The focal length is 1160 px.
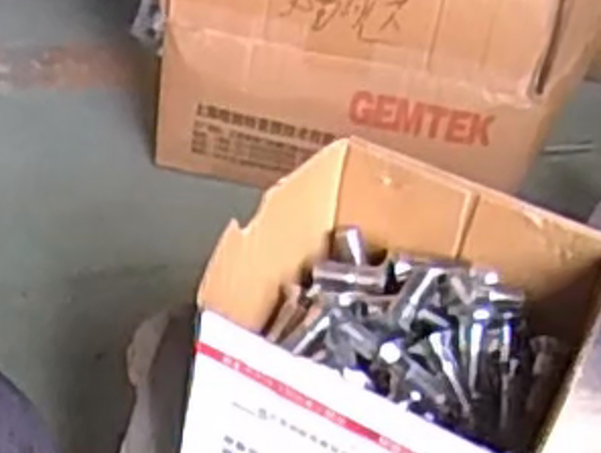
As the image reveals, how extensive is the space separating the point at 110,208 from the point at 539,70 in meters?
0.42

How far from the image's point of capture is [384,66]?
1062mm

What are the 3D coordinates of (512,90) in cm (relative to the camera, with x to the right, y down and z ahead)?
(18.6, -12.0, 105.0)

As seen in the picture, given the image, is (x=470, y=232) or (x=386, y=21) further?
(x=386, y=21)

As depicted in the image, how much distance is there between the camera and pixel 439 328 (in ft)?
1.62

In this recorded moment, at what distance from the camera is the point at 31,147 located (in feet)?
3.94

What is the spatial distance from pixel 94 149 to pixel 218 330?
2.620 feet

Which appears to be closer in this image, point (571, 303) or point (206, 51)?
point (571, 303)

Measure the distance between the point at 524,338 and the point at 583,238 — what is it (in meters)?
0.05

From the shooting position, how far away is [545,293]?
0.52 meters

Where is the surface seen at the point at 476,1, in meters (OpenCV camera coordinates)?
(0.151, -0.195, 1.025)

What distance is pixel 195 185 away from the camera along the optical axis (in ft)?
3.75

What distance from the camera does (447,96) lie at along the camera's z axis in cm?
105.2

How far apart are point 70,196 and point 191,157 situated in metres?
0.13

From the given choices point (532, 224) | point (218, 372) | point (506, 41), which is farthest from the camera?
point (506, 41)

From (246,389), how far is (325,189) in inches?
5.18

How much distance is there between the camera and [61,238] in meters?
1.09

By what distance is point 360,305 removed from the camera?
0.52 metres

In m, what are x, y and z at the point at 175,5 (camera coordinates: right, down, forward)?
(-0.115, -0.204, 1.067)

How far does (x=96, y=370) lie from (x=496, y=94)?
1.399 feet

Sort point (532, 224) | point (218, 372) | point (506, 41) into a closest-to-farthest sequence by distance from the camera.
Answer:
point (218, 372) → point (532, 224) → point (506, 41)

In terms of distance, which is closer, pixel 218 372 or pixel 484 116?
pixel 218 372

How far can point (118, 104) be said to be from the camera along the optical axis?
125.9cm
